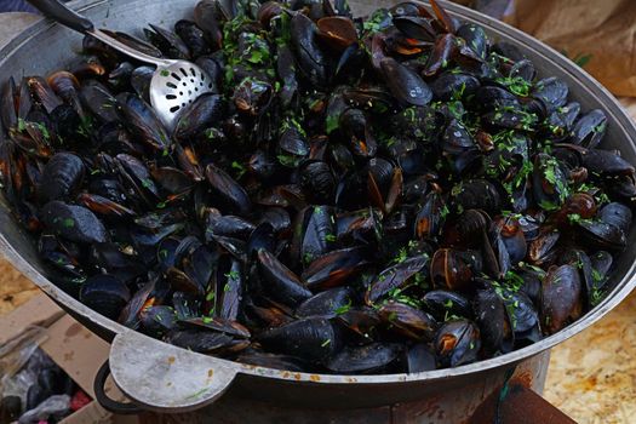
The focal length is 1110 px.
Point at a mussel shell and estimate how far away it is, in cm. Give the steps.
Location: (303, 339)
Endpoints: (256, 339), (339, 338)
Size in the image = √((339 - 256)² + (339 - 338)²) = 83 px
True size ≈ 7.5 cm
Distance = focal length · true size / size in the image = 1110 · 7.5 / 83 = 100.3 cm
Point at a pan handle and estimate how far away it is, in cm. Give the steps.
Location: (166, 373)
Endpoints: (109, 360), (227, 389)
Size in the image = √((227 - 109)² + (389 - 360)²) = 122 px
True size ≈ 9.8 cm
Distance = focal length · true size / size in the image = 1110 · 9.8 / 122 = 89.2 cm
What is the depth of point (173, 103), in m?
1.264
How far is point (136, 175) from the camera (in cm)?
113.7
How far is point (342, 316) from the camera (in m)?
1.008
